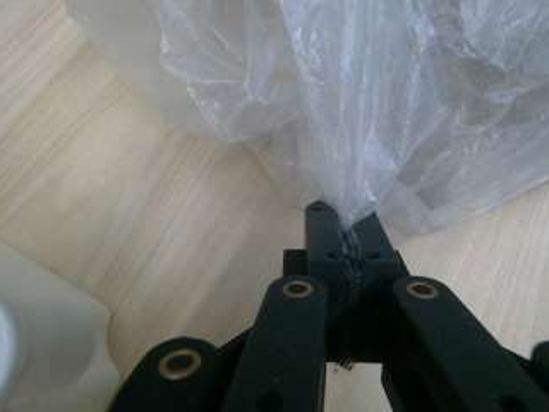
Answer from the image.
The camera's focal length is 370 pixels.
Q: Let me know the depth of point column 112, row 42. I need it in centimeters. No need to be exact. Use a full sentence.
A: The depth of point column 112, row 42 is 16 centimeters.
Q: What distance separates the plastic bag at column 419, row 95 from the camera (centimeters)? No need to be exact. Use a full sentence.
A: The plastic bag at column 419, row 95 appears at a camera distance of 10 centimeters.
Q: What's the depth to point column 98, row 369 (centimeters)? No need to be exact. Use a full sentence.
A: Point column 98, row 369 appears at a camera distance of 11 centimeters.
Q: Assess if point column 229, row 263 is at a larger distance from the camera than point column 354, row 191.
A: Yes
Q: If you measured straight from point column 354, row 191 to the plastic bag at column 419, row 95 with a ruler, what would you get (centimeters)? No need to be exact. Use a full sentence.
A: The distance separating point column 354, row 191 and the plastic bag at column 419, row 95 is roughly 3 centimeters.
